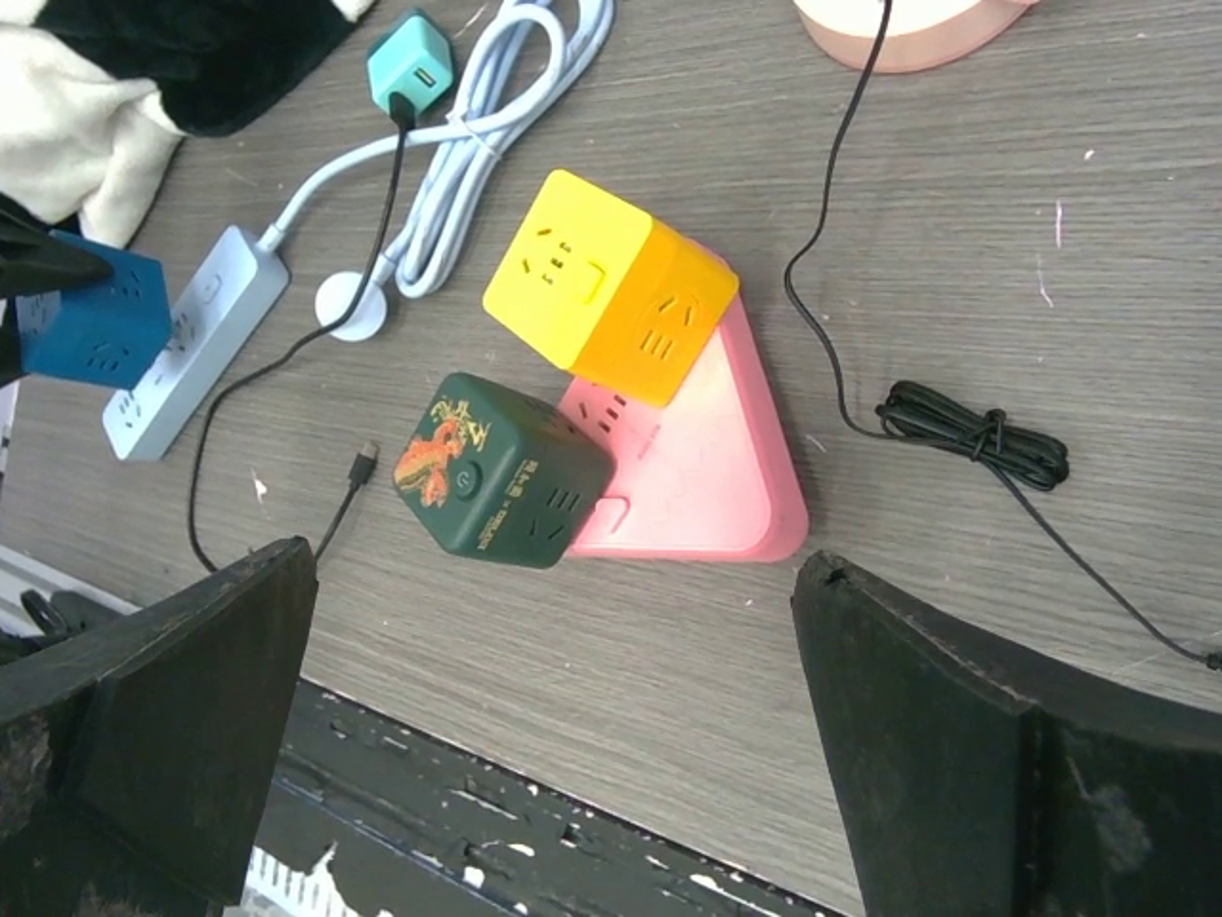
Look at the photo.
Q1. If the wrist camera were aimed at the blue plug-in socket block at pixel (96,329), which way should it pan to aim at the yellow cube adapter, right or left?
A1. right

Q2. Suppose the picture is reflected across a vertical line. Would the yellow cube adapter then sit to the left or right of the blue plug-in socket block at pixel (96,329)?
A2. left

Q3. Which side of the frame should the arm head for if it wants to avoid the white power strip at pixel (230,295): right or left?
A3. right

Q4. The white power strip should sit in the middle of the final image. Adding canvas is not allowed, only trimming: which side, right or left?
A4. right

